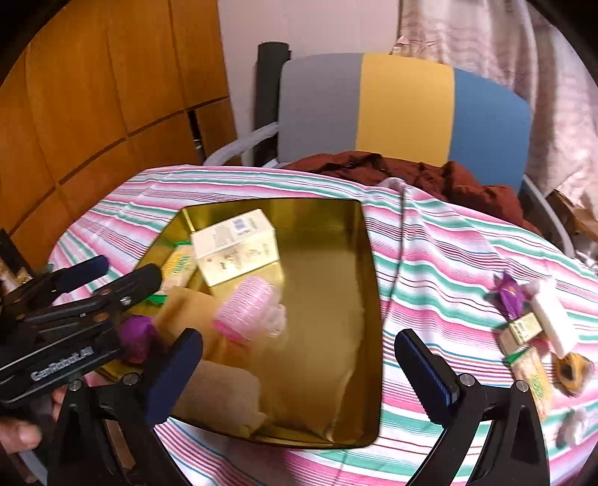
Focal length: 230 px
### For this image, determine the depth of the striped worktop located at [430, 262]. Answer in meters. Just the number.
0.258

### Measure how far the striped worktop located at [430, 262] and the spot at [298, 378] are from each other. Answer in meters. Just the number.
0.210

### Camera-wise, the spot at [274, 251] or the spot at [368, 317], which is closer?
spot at [368, 317]

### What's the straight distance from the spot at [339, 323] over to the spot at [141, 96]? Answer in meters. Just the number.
1.183

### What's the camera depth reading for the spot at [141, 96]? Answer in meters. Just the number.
0.647

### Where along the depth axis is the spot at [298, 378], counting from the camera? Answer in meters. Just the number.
0.191

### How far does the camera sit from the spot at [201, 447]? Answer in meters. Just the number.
0.141

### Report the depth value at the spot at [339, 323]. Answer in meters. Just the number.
0.227

